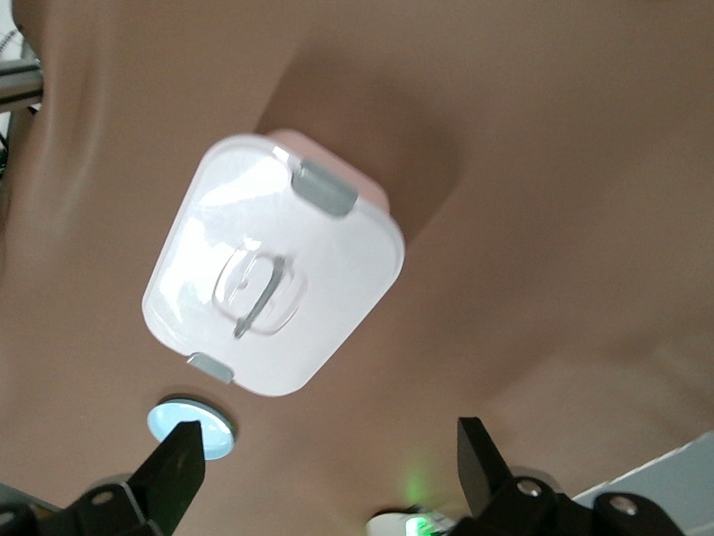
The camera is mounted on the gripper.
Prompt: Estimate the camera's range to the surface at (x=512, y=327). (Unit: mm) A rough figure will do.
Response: 675

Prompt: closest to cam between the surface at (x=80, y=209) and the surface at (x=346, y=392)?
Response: surface at (x=80, y=209)

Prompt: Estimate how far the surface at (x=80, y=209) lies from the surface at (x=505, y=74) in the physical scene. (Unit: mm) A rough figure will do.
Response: 636

